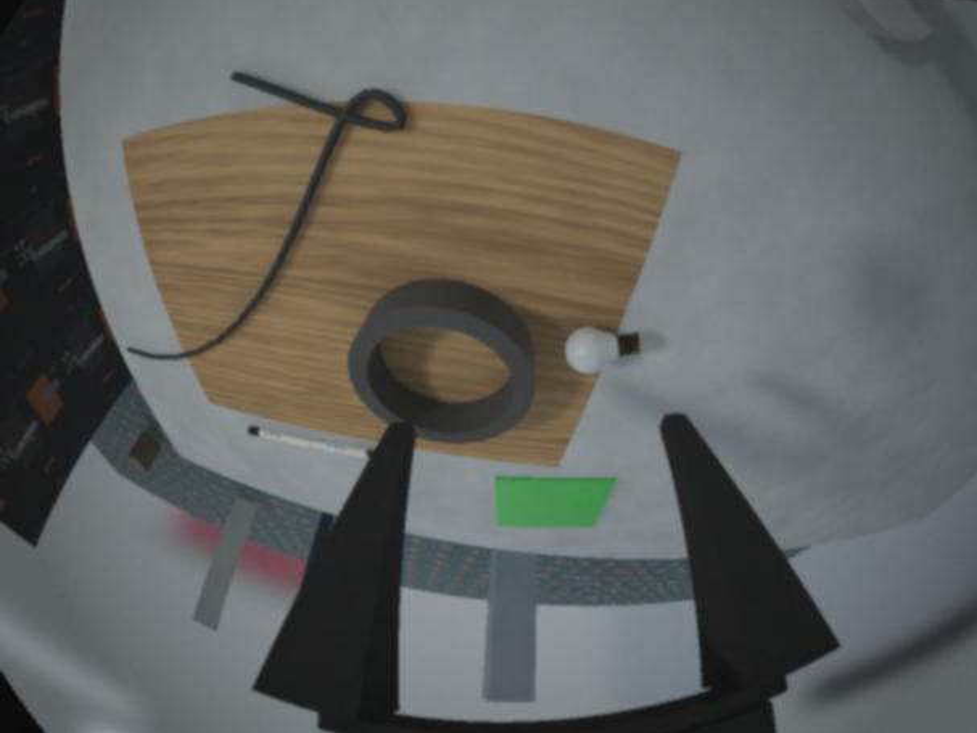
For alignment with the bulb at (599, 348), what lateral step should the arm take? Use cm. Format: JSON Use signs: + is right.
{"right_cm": 3.2}
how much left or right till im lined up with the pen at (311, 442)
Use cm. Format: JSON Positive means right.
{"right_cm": -16.8}
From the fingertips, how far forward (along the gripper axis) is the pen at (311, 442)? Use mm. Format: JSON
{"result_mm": 72}
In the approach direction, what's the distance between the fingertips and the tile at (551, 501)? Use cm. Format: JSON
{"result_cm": 6.2}
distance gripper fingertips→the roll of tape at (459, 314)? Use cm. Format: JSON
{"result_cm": 6.0}
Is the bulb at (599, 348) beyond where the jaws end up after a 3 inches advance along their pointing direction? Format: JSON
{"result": false}
